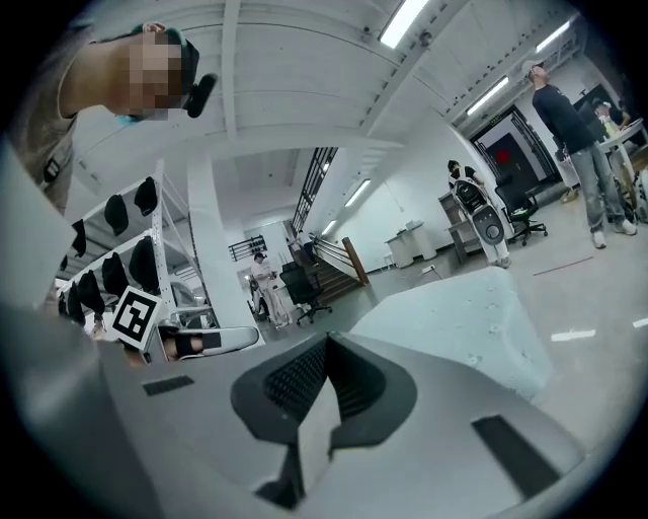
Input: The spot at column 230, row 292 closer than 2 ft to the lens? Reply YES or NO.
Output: NO.
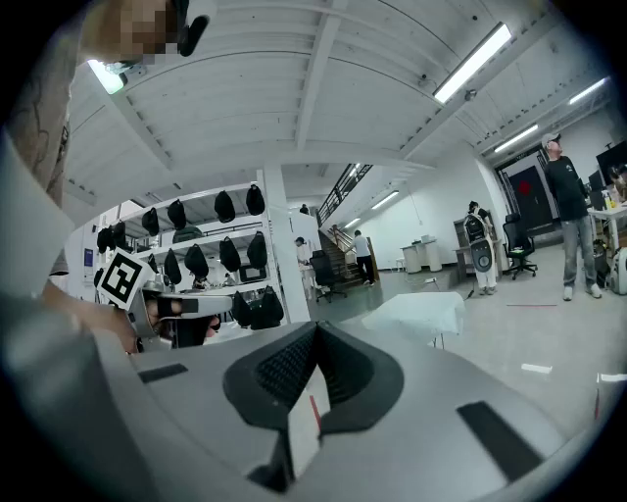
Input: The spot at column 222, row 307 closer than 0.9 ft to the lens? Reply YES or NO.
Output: YES.
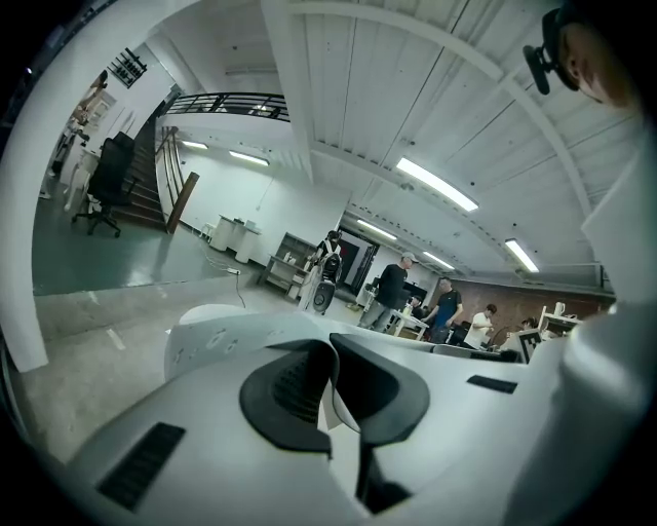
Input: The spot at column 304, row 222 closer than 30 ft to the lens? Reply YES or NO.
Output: YES.
